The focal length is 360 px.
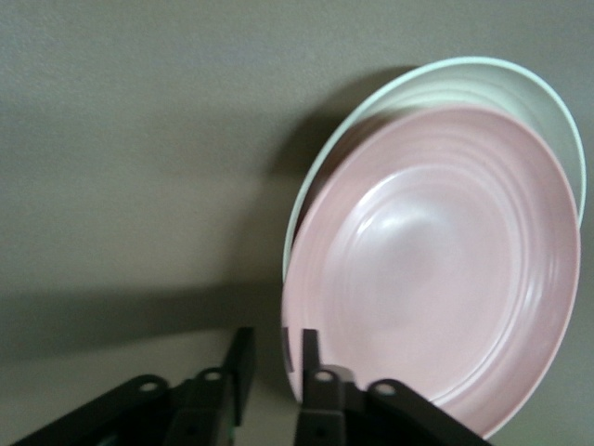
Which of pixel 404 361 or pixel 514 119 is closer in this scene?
pixel 514 119

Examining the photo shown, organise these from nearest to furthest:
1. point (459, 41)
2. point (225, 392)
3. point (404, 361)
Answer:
point (225, 392)
point (459, 41)
point (404, 361)

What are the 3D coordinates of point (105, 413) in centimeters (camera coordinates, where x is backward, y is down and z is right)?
(-9.9, 5.2, -5.4)

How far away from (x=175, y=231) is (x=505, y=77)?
0.580 ft

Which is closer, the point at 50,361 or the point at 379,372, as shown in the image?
the point at 50,361

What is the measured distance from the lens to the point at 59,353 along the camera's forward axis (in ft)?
0.569

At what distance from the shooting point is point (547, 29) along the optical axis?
20.0 centimetres

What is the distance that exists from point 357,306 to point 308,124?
0.318 ft

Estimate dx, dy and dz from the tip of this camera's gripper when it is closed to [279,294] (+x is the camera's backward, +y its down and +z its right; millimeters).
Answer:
(-35, -25, -1)

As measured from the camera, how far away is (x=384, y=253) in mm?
189

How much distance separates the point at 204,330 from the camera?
19.2cm

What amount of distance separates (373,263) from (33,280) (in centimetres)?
16.1

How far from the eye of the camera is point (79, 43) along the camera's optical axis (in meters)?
0.139

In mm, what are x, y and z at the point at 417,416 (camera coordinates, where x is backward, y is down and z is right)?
(-98, 52, 32)

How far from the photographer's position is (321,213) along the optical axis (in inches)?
6.42

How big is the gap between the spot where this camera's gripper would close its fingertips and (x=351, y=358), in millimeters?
49

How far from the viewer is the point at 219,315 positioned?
0.631ft

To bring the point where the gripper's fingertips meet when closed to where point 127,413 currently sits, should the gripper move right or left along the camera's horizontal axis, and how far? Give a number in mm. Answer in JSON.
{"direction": "left", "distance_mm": 38}

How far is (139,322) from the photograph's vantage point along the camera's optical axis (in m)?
0.180

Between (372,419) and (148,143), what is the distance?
0.139m

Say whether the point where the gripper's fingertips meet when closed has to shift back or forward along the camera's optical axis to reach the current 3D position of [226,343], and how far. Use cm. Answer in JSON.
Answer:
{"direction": "forward", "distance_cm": 3.5}

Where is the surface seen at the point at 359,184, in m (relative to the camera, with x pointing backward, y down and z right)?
(-0.169, -0.020, 0.028)

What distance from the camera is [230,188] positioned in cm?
17.4

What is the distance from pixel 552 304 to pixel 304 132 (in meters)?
0.178

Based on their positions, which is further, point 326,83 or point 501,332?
point 501,332

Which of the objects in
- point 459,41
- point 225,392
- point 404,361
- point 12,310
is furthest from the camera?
point 404,361

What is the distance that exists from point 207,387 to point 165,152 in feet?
0.332
